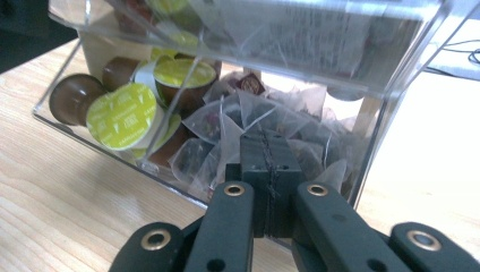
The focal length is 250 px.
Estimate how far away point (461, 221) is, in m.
0.201
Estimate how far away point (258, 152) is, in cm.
9.4
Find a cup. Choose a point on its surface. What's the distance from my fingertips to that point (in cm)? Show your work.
Where the fingertips would meet: pixel (259, 150), depth ≈ 11.2 cm
Cup: pixel (78, 88), depth ≈ 21.9 cm
Forward = object depth − fingertip depth = 21.9 − 11.2 = 10.7 cm
Right of the fingertips ≈ -15.3 cm
Down from the fingertips ≈ -4.8 cm
Total distance = √(forward² + right² + down²) = √(10.7² + (-15.3)² + (-4.8)²) = 19.3 cm
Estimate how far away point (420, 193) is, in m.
0.221
